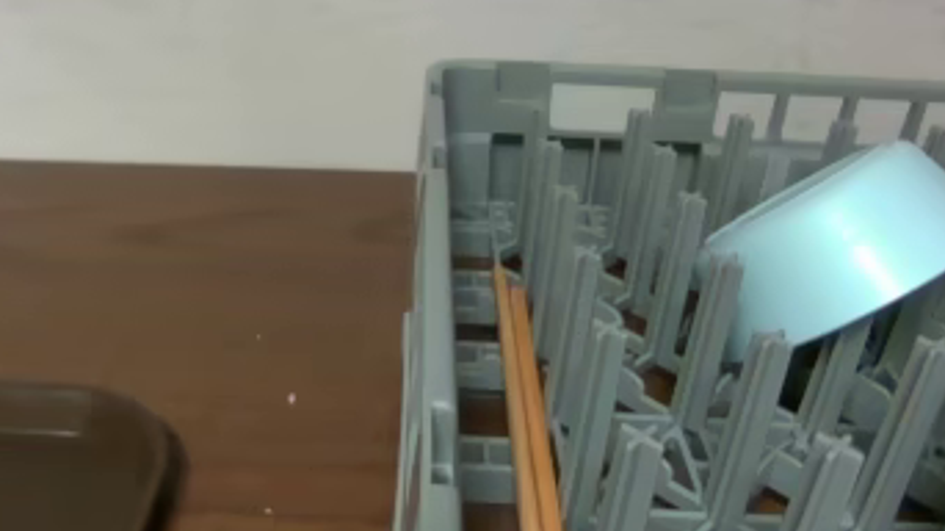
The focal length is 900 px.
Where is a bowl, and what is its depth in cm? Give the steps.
Location: (877, 222)
Edges: (805, 181), (874, 310)
Apparent size = √((874 − 805)² + (310 − 181)²) = 146 px
Real size ≈ 5.6 cm
Depth = focal length × real size / apparent size = 900 × 5.6 / 146 = 34.5 cm
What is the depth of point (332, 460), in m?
0.367
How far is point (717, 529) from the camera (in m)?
0.319
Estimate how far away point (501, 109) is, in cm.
51.2
